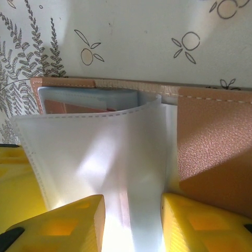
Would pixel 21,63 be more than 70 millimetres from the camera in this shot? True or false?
True.

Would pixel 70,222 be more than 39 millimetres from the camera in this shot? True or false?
True.

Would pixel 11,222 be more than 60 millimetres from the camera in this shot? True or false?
True.

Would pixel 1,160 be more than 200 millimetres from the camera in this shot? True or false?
False.

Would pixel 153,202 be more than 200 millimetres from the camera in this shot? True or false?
False.

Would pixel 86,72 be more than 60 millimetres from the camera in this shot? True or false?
True.

